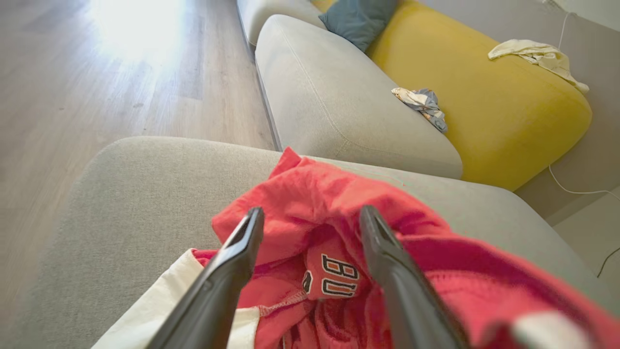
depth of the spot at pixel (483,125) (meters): 0.81
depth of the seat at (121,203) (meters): 0.25
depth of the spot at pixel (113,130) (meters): 0.75
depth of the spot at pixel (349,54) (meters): 1.09
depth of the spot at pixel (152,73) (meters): 1.04
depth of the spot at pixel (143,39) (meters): 1.22
